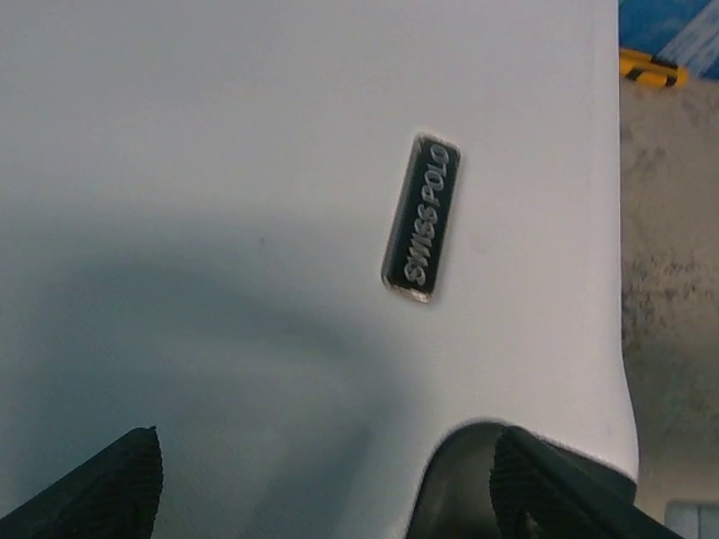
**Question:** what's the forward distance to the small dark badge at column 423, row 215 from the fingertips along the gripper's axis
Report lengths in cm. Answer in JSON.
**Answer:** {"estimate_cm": 6.3}

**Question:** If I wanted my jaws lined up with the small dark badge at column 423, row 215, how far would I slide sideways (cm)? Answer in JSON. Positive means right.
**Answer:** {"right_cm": 2.7}

